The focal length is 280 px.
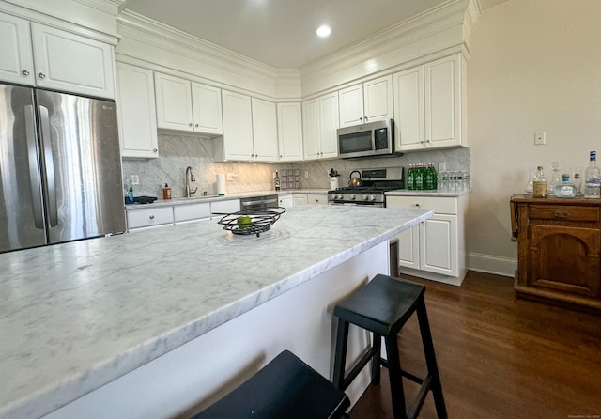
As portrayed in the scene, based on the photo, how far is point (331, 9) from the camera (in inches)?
106

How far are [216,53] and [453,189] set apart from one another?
3.14m

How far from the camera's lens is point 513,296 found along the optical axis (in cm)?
246

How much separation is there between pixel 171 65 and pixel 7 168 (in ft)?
5.98

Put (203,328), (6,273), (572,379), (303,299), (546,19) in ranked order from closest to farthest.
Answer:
(203,328) < (6,273) < (303,299) < (572,379) < (546,19)

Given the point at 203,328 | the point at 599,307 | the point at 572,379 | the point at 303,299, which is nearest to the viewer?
the point at 203,328

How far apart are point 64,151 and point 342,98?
2999mm

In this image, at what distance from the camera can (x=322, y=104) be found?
3.93 m

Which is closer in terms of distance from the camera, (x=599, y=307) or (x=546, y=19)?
(x=599, y=307)

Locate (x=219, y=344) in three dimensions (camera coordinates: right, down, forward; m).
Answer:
(-0.22, 0.36, 0.75)

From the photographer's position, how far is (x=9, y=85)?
1.88 metres

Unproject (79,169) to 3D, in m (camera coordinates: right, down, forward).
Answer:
(-1.68, -0.30, 2.13)

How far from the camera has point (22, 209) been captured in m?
1.90

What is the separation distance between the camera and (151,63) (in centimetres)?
288

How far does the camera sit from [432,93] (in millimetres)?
2943

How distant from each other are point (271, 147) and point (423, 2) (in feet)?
7.83

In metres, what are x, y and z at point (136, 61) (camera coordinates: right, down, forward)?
(-1.62, -1.46, 2.78)

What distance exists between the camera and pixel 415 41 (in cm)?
298

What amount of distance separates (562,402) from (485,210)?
209 centimetres

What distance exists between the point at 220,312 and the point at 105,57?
277 cm

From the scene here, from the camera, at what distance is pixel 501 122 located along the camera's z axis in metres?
2.89

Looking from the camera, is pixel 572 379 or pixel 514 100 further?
pixel 514 100
